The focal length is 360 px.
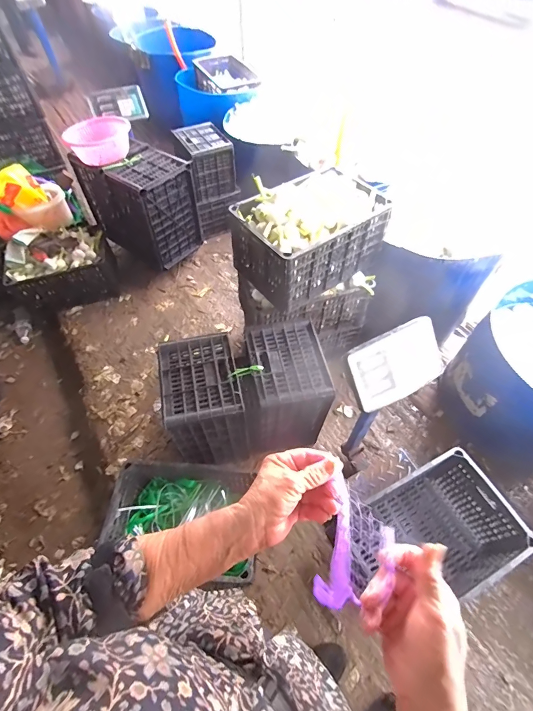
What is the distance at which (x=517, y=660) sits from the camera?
1.11 metres

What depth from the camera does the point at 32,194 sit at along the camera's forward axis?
5.470ft

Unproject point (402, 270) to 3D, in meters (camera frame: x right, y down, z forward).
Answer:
(0.479, -0.299, 1.259)

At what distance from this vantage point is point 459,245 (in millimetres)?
1623

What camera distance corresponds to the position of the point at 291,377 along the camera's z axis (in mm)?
1078

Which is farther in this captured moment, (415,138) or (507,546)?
(415,138)

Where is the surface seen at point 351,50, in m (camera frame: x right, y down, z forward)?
(0.504, -1.809, 2.122)

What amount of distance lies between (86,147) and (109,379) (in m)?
0.97

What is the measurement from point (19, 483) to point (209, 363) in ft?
3.23

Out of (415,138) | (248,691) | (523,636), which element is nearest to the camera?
(248,691)

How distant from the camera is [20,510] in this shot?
1.34m

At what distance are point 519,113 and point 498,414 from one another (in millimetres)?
1187

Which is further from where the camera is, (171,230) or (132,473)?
(171,230)

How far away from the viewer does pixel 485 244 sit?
5.197 feet

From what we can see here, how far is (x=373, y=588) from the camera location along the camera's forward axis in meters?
0.33

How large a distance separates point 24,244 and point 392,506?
1826 mm

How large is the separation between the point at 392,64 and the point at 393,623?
2.60 meters

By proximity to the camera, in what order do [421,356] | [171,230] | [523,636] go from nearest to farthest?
[421,356] → [523,636] → [171,230]

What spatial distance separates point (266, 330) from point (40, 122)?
1.93m

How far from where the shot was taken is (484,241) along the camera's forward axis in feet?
5.18

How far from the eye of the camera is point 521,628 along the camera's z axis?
44.93 inches

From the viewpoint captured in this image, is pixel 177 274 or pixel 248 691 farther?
pixel 177 274

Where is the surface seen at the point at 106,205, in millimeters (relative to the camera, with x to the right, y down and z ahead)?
(-796, -743, 1777)
